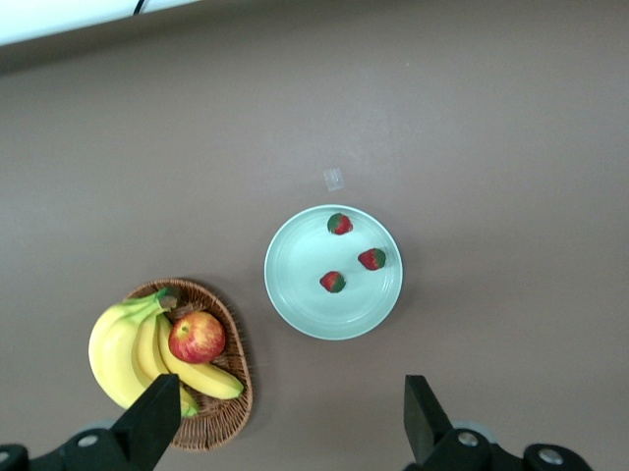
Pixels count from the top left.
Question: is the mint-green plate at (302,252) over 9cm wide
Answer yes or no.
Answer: Yes.

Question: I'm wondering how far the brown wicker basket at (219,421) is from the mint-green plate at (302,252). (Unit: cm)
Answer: 30.2cm.

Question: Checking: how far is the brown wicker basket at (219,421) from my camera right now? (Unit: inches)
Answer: 23.6in.

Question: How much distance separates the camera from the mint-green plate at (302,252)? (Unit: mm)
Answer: 563mm.

